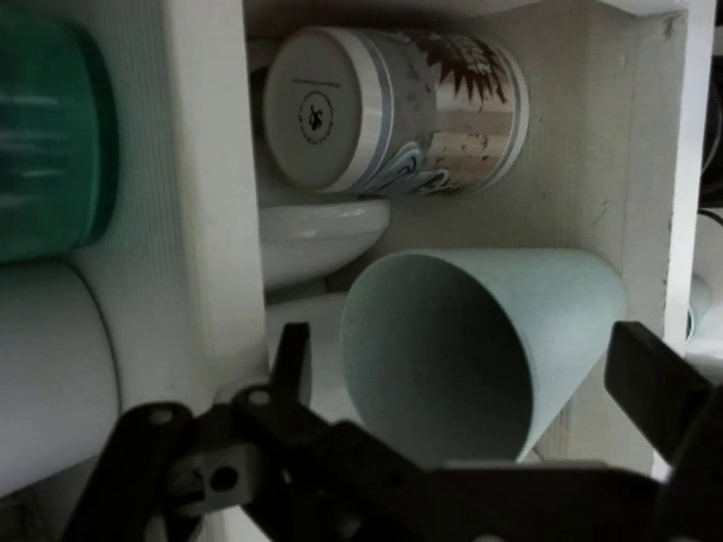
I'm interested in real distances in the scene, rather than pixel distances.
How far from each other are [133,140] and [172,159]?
0.82 inches

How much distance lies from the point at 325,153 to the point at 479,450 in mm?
139

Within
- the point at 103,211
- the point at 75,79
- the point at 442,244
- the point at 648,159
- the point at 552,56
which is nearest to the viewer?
the point at 75,79

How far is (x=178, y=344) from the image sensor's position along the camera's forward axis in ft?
0.468

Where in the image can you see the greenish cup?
(494,339)

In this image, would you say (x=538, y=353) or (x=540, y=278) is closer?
(x=538, y=353)

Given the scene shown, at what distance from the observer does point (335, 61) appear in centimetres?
22.7

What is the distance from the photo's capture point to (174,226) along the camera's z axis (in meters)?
0.133

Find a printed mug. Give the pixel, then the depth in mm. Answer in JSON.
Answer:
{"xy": [397, 114], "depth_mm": 231}

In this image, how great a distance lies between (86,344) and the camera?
0.174m

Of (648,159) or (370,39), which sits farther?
(648,159)

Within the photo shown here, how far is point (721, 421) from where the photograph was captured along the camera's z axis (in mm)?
100

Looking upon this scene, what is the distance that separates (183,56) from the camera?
0.121 metres

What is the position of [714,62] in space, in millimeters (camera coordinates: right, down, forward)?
(391, -231, 619)

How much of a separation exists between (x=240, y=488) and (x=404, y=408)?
128 mm

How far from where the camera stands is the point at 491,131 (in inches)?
10.69

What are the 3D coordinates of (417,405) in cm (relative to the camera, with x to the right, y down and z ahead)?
(2.4, 5.8, 23.8)

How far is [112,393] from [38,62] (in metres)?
0.103

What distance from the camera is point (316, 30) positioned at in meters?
0.232
